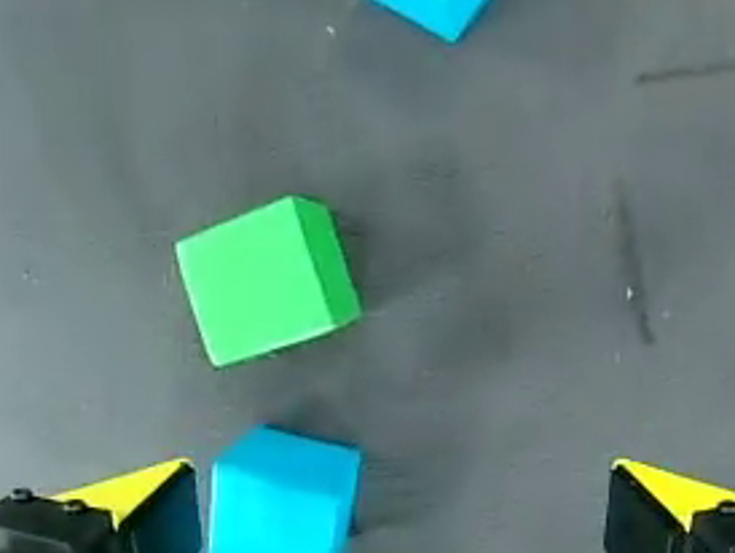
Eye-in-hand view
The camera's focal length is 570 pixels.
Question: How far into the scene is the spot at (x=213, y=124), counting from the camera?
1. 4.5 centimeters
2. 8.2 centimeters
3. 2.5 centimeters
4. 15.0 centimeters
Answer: 4

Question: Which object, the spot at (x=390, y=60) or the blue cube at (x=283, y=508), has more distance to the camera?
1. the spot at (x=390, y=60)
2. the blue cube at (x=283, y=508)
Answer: 1

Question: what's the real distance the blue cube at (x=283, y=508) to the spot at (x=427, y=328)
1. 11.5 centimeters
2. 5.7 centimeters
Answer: 2

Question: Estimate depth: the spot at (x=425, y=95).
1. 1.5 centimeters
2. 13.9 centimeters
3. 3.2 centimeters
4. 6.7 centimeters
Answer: 2

